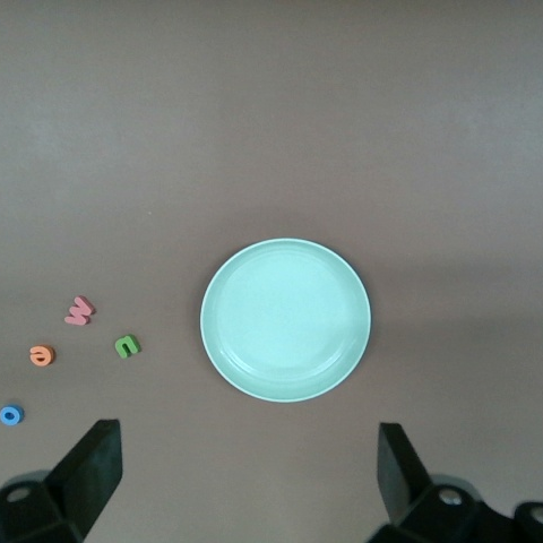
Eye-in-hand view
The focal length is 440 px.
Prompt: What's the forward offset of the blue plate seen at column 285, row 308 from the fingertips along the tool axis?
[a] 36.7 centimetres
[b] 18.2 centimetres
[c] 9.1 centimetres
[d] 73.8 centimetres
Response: [a] 36.7 centimetres

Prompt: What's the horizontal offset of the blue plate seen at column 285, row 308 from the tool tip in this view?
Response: 1.8 centimetres right

